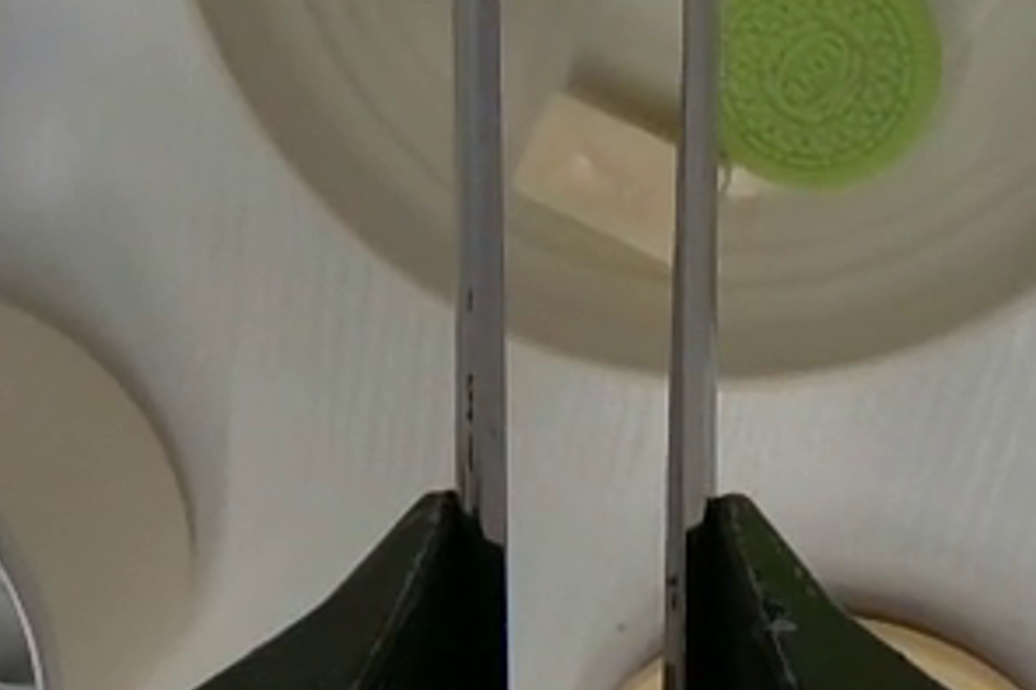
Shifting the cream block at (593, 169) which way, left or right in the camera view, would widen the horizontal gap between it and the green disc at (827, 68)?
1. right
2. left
2
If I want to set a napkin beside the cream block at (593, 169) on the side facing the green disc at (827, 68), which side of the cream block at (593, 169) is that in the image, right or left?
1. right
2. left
1
